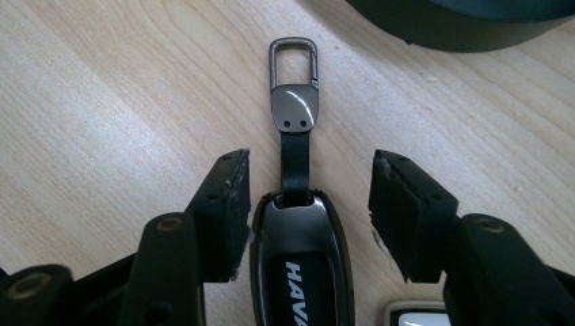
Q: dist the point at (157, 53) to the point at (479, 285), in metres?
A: 0.144
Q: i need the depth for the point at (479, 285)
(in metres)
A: 0.055
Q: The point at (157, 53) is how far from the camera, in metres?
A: 0.134
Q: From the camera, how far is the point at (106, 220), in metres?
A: 0.133
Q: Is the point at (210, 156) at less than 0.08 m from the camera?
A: no
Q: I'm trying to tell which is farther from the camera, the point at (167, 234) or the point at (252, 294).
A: point at (252, 294)
